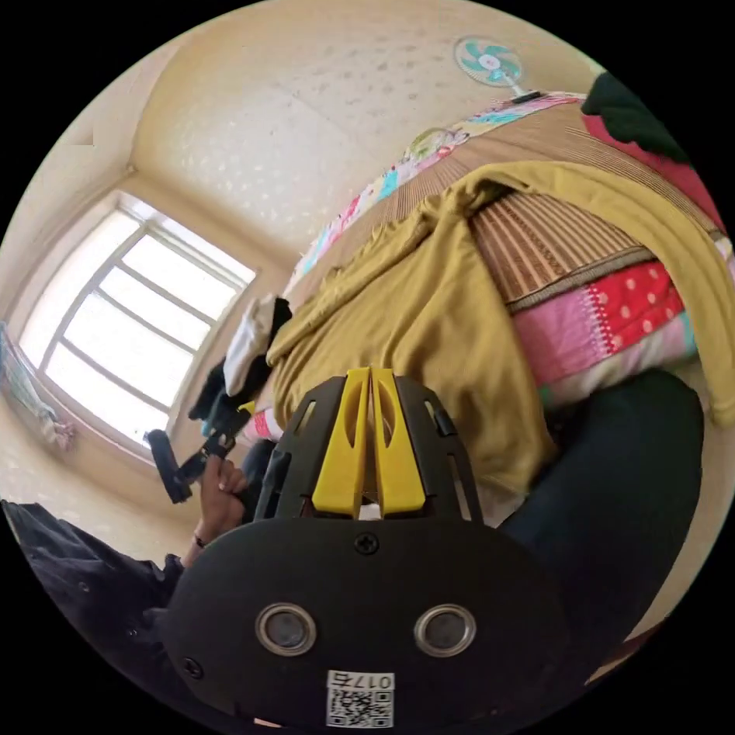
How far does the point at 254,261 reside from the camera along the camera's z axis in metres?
2.097

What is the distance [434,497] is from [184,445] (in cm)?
222.7

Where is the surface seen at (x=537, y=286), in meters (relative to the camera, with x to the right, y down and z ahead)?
(0.188, -0.092, 0.189)

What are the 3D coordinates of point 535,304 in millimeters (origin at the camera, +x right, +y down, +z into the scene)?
(175, -66, 181)

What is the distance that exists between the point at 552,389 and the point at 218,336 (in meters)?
2.316

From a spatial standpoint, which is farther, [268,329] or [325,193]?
[325,193]

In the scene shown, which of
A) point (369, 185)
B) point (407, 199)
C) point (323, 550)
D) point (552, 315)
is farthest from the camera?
point (369, 185)

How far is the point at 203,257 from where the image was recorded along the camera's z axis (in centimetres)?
192.1

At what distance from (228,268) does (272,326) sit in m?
2.052

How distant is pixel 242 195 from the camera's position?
1.633m

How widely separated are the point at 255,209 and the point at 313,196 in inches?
26.99

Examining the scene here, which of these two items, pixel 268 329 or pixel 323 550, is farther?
pixel 268 329

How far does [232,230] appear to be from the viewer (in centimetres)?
196.7

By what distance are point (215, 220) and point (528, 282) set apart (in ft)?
9.971

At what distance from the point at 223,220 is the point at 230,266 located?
0.600m

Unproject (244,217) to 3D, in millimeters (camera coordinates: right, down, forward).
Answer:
(-1361, -1676, 1857)

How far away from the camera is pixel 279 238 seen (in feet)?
6.828

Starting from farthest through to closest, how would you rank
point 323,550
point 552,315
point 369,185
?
point 369,185
point 552,315
point 323,550

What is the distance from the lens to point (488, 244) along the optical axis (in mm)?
274

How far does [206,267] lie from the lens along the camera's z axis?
6.495ft

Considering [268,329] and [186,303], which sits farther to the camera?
[186,303]

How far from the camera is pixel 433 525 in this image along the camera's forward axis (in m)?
0.046

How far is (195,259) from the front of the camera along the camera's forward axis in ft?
6.205
